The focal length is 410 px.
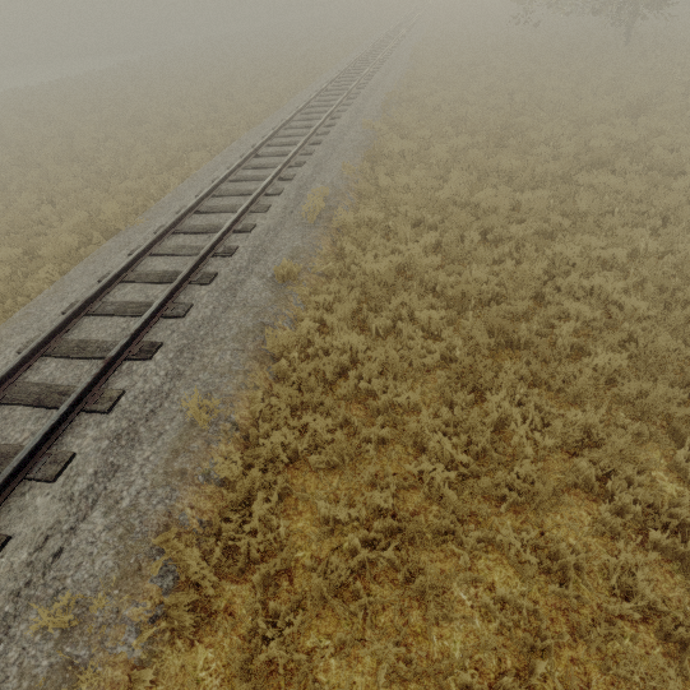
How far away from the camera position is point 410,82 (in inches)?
860

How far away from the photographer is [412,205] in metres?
10.6

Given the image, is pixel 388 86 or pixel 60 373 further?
pixel 388 86

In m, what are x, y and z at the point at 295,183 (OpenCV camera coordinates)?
(-1.37, -4.54, 11.96)

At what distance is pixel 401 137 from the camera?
15.4 metres

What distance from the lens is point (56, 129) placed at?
73.0 feet

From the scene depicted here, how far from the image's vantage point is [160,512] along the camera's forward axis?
4773mm

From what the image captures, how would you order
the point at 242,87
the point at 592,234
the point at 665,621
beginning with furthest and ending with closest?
the point at 242,87, the point at 592,234, the point at 665,621

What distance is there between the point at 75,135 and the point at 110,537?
21826mm

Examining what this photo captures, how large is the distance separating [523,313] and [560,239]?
203 centimetres

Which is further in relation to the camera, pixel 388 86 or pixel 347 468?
pixel 388 86

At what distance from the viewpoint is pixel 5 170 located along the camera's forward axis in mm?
18276

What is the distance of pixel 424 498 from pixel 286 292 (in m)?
4.79

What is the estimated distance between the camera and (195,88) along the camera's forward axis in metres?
28.0

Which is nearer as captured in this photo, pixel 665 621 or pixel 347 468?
pixel 665 621

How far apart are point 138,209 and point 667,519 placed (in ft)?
45.9

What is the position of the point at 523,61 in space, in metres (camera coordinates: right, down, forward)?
(10.25, -16.07, 23.73)

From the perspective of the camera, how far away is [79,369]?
6695 mm

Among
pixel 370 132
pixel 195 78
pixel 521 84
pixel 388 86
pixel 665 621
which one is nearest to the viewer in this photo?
pixel 665 621

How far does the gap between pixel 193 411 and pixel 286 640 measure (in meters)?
2.90

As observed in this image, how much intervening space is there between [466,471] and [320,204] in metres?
7.24

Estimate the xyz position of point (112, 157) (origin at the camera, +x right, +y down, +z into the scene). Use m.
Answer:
(-8.70, -7.00, 16.41)

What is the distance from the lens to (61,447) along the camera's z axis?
550cm
